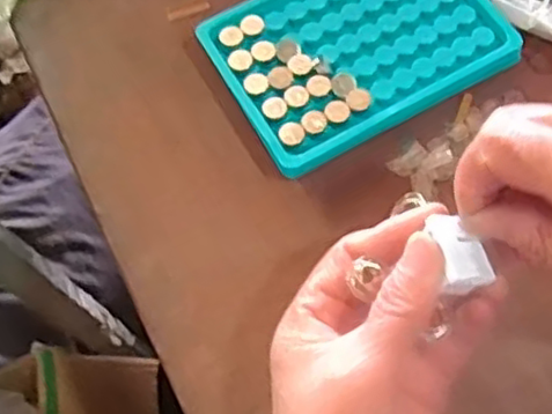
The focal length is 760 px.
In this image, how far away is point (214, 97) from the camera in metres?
0.386

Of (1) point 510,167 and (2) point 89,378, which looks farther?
(2) point 89,378

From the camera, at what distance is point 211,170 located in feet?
1.203

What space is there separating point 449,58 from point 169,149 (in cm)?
14.1

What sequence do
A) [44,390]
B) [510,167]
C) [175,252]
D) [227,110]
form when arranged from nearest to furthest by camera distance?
[510,167]
[175,252]
[227,110]
[44,390]

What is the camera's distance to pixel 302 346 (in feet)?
0.895

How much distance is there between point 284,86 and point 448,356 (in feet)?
0.487

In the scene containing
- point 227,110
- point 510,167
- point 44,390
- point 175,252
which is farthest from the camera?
point 44,390

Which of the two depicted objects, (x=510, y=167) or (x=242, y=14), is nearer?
(x=510, y=167)

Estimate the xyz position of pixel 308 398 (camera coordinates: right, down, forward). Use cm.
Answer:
(1.2, 6.4, 25.3)

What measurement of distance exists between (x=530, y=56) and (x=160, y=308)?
8.50 inches

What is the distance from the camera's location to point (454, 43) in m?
0.362

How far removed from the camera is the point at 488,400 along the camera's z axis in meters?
0.295

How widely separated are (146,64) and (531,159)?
0.236 meters

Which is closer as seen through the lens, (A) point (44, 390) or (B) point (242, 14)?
(B) point (242, 14)

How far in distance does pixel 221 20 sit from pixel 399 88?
95 millimetres

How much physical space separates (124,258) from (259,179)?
0.070 m

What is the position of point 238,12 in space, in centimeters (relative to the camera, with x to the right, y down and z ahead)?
(-1.6, -9.7, 38.5)

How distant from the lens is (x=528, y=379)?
29.7 cm

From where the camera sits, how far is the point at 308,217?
0.351 metres

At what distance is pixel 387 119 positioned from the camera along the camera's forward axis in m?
0.350

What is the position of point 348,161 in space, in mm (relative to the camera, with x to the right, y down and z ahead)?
(36, -22, 360)

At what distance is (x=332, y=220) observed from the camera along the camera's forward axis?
1.143ft
